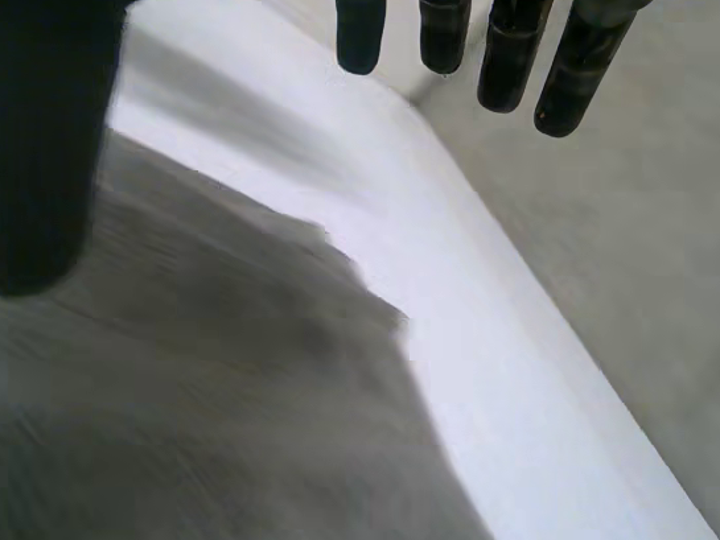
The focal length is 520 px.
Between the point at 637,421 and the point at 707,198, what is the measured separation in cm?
26.3

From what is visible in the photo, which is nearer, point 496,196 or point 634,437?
point 634,437

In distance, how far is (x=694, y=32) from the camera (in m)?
0.629

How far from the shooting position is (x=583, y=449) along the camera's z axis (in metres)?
0.474

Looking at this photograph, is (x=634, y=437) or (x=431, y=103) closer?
(x=634, y=437)

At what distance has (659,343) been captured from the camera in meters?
0.597

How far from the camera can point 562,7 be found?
75.0 centimetres

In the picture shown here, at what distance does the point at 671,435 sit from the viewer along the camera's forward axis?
574mm

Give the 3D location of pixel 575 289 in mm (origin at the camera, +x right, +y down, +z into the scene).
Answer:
(272, 25, 669)

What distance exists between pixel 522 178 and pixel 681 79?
0.721 feet

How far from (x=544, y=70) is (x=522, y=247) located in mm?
265

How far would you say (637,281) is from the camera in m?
0.623

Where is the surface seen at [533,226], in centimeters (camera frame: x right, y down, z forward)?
(23.8, -6.0, 72.3)

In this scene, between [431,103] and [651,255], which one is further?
[431,103]

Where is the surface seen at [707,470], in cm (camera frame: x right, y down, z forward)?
(35.5, 20.5, 54.8)

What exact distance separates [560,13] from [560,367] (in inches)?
20.47

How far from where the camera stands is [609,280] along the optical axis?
2.112 feet

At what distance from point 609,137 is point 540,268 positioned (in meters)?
0.189

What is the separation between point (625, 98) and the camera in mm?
670

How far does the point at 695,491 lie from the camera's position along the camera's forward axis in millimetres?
550

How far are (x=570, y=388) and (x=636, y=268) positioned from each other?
0.189 metres
